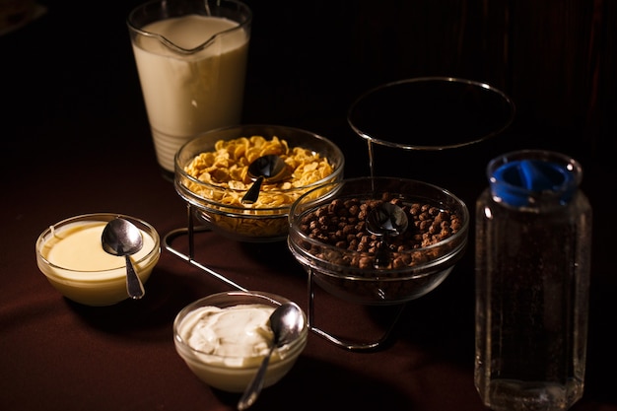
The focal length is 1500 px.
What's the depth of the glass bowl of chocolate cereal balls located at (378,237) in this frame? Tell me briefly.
About 1.18 metres.
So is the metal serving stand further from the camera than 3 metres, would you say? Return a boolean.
false
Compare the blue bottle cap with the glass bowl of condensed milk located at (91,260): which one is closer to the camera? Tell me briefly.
The blue bottle cap sits closer.
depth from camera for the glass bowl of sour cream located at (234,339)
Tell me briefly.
Depth: 1.11 metres.
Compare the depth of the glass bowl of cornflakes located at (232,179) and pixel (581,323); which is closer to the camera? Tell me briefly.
It looks like pixel (581,323) is nearer.
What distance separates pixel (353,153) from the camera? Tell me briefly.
It's roughly 1.44 metres from the lens.
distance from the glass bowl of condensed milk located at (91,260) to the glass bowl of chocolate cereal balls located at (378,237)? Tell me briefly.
It's about 0.24 metres.
